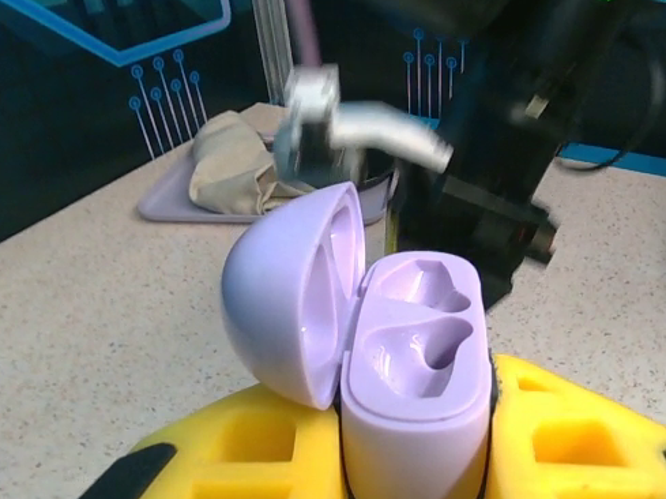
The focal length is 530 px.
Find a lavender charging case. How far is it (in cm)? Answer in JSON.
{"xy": [413, 366], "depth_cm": 7.4}
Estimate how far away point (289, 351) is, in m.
0.06
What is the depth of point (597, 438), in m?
0.07
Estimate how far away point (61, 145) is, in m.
0.65
